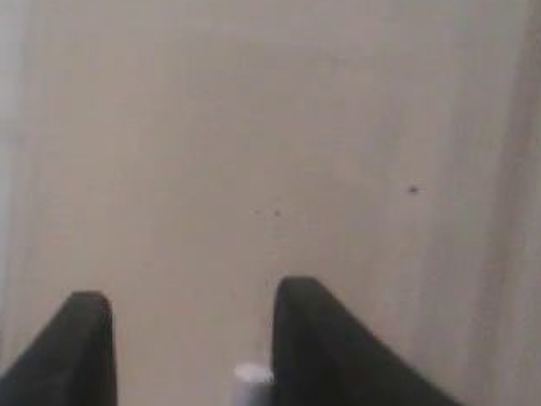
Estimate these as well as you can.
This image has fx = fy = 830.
[INFO] pixel (516, 80) range from camera: 123 mm
[INFO] pixel (434, 310) range from camera: 129 mm
[INFO] pixel (167, 318) z-depth: 124 mm
